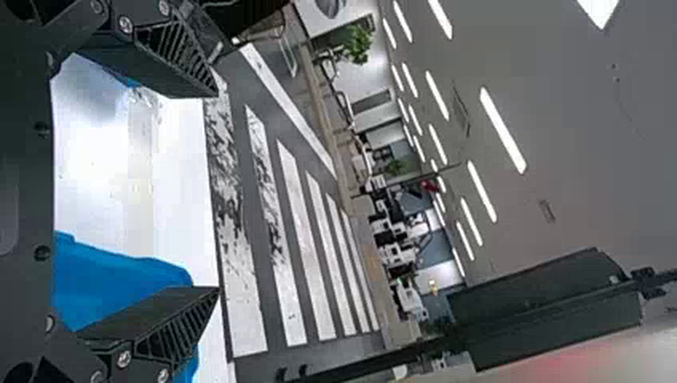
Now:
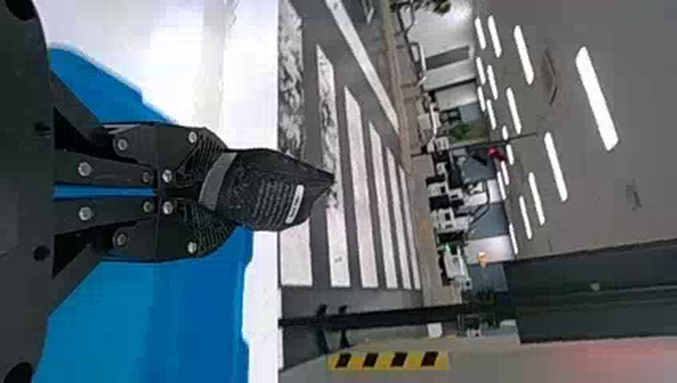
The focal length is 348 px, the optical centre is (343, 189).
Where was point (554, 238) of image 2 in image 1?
[494, 257]
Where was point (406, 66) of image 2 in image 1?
[334, 113]
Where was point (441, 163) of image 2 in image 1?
[380, 200]
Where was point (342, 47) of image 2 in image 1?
[270, 103]
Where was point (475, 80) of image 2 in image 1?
[400, 119]
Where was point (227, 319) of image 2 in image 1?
out of view
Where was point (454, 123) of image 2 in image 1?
[387, 160]
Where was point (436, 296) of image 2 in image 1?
[395, 334]
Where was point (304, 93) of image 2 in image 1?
[236, 153]
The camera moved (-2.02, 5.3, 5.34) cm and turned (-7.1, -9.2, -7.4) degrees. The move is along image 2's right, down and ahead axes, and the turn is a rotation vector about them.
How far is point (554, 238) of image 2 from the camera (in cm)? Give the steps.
In image 1: (494, 257)
Lens distortion: small
With the camera's turn undone = (494, 257) rotated by (7.1, 9.2, 7.4) degrees = (554, 241)
Shift in y = 241 − 238 = 3 px, too small to triangulate
Depth by eye ≈ 690.3 cm
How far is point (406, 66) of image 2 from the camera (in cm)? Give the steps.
In image 1: (334, 113)
Lens distortion: small
With the camera's turn undone = (334, 113) rotated by (7.1, 9.2, 7.4) degrees = (404, 68)
Shift in x = 404 − 406 = -2 px, too small to triangulate
Depth by eye ≈ 846.9 cm
